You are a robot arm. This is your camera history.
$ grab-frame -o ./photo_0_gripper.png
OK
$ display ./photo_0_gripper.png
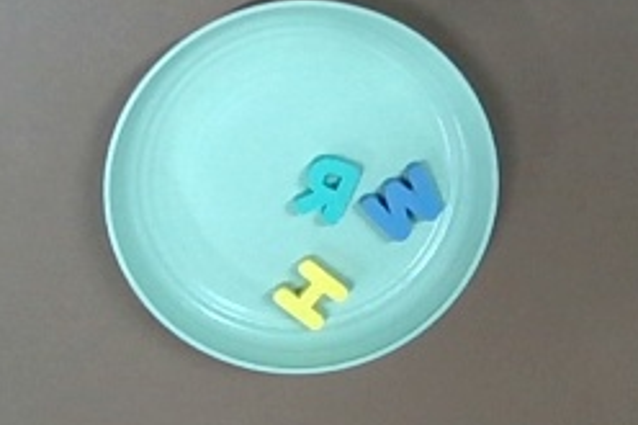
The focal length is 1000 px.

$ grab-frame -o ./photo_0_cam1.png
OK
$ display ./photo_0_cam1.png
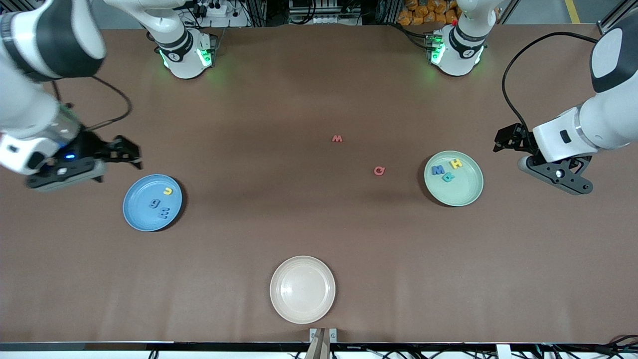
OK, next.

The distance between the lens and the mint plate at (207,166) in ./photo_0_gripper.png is 517 mm.
